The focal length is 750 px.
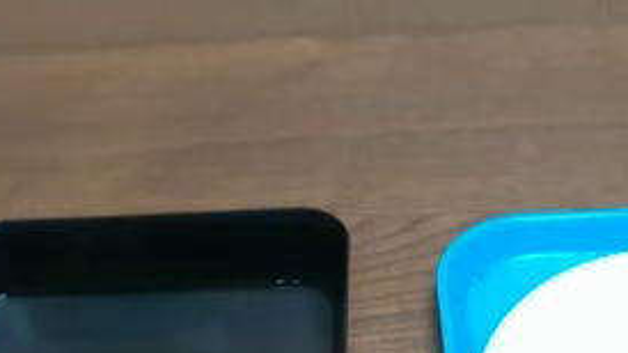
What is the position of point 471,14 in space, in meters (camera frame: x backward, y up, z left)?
(-0.591, 0.131, -0.127)

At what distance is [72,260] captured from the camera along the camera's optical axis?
14.14 inches

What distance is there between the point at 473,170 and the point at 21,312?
24.8 centimetres

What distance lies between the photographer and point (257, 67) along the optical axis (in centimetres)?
57.1

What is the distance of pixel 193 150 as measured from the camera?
1.566 feet

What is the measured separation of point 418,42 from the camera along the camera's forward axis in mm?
579

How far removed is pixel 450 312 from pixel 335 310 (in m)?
0.05

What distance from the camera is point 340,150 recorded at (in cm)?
46.0

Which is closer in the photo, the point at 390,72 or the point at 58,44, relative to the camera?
the point at 390,72

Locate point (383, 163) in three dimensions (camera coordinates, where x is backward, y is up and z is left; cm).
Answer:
(-44.2, 0.8, -4.2)

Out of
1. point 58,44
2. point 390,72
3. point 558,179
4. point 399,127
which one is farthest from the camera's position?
point 58,44

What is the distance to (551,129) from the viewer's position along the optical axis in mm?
456

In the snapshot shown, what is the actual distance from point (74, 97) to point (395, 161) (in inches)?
10.20

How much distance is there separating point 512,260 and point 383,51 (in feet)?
0.85

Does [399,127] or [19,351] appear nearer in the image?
[19,351]

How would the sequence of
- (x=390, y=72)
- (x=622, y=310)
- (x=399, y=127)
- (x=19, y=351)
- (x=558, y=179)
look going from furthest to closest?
(x=390, y=72) > (x=399, y=127) > (x=558, y=179) > (x=19, y=351) > (x=622, y=310)

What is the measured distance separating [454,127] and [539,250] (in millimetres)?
131

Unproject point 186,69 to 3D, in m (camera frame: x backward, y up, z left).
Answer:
(-0.579, 0.083, 0.098)

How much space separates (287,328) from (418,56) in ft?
0.95

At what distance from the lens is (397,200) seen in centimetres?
41.0

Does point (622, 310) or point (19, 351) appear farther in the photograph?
point (19, 351)

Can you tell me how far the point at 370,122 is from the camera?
48.3 cm

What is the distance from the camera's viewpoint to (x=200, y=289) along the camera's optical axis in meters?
0.36
